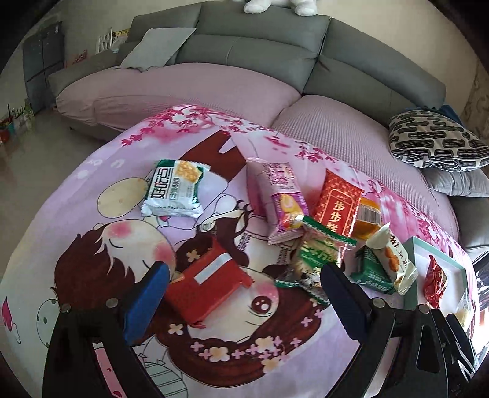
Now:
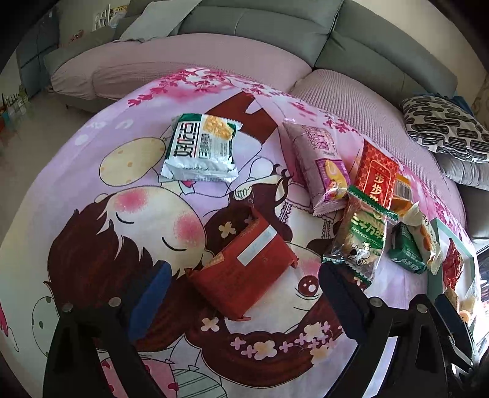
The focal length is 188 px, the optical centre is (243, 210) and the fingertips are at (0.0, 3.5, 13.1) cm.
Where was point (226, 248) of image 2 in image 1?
[186, 270]
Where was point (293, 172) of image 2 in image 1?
[255, 206]
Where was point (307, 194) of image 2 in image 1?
[266, 225]
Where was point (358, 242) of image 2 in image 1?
[308, 267]
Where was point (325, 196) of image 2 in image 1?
[279, 227]
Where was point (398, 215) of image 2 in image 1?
[360, 240]
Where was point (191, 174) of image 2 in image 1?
[165, 212]
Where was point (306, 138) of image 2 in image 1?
[265, 175]
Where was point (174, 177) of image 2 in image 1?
[153, 213]
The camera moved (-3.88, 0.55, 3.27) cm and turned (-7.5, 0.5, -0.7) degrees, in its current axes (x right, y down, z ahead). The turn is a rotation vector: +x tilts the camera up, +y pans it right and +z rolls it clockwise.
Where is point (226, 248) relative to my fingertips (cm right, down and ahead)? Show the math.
Match in image 1: (186, 270)
Lens distortion: too large to triangulate
Estimated depth: about 12.0 cm
Right of the camera = (x - centre x) * depth / focal length = (226 - 243) * 12.0 / 188 = -1.1 cm
Down from the camera = (y - centre y) * depth / focal length = (248 - 210) * 12.0 / 188 = 2.4 cm
From the fingertips = (right, down, depth) - fingertips = (-1.1, 2.4, 12.0) - (0.0, 3.5, 13.1) = (-1.1, -1.1, -1.1) cm
If I closed now, would that point be between the fingertips? maybe
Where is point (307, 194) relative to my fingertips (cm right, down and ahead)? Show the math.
Match in image 1: (266, 225)
Lens distortion: small
With the camera's turn undone = (266, 225) rotated by (7.5, -0.5, 0.7) degrees = (264, 201)
Shift in x = 264 - 307 = -43 px
Pixels from centre = 264 - 243 = 21 px
Depth = (focal length * move right - pixels from centre * move ahead) / shift = (188 * (-3.88) - 21 * 3.27) / (-43) = (-729.44 - 68.67) / (-43) = -798.11 / (-43) = 18.6 cm
Right of the camera: about 6.6 cm
Down from the camera: about -1.7 cm
From the fingertips = (right, down, depth) - fingertips = (6.6, -1.7, 18.6) - (0.0, 3.5, 13.1) = (6.6, -5.2, 5.5) cm
If I closed now, would that point be between the fingertips? no
